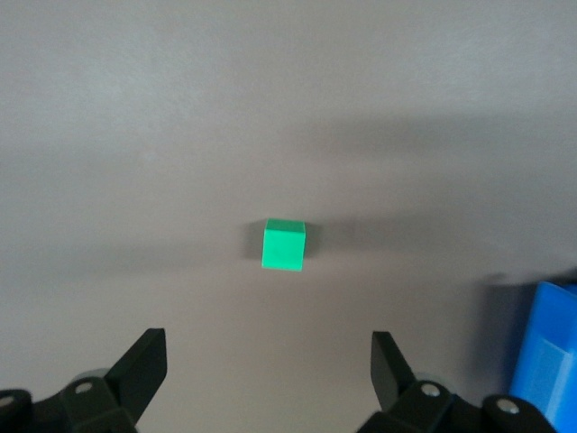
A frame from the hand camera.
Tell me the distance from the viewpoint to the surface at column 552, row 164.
29.5 centimeters

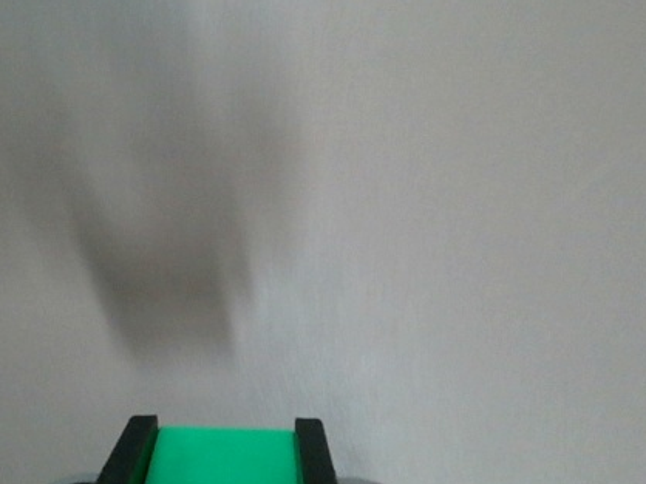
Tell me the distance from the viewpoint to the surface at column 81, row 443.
19.6 centimeters

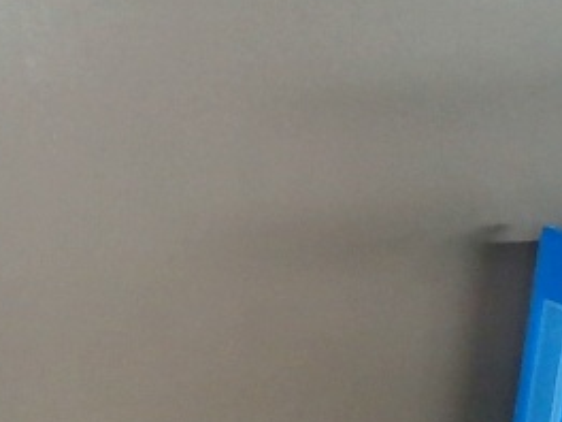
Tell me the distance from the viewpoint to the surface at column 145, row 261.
60.4 centimeters

